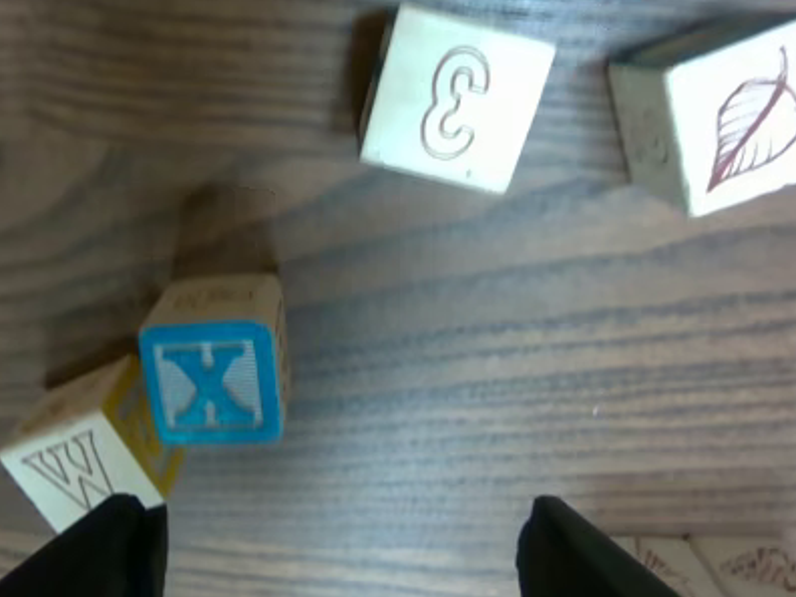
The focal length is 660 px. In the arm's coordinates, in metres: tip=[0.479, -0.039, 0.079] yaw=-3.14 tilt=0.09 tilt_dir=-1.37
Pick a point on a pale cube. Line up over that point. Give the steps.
Pale cube: at (214, 346)
Where the gripper would land: (324, 315)
Error right in the picture ≈ -0.023 m
Error up in the picture ≈ 0.004 m
Picture right, in the arm's axes = (cos(yaw), sin(yaw)) = (cos(-3.14), sin(-3.14)) = (-1.000, -0.002)
Picture up, in the arm's axes = (-sin(yaw), cos(yaw)) = (0.002, -1.000)
Move = error right × picture right + error up × picture up = -0.023 × (-1.000, -0.002) + 0.004 × (0.002, -1.000) = (0.023, -0.004) m
New position = tip + move = (0.479, -0.039) + (0.023, -0.004) = (0.502, -0.043) m
Length of the move = √(0.023² + (-0.004)²) = 0.023 m
Lined up before moving (within 0.02 m)? 0.023 ≥ 0.02, so no
